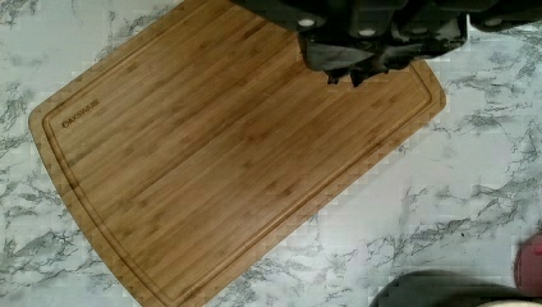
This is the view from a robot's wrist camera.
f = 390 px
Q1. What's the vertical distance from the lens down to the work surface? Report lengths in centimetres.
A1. 45

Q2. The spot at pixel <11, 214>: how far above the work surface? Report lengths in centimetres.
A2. 0

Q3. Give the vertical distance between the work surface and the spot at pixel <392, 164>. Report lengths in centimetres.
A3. 0

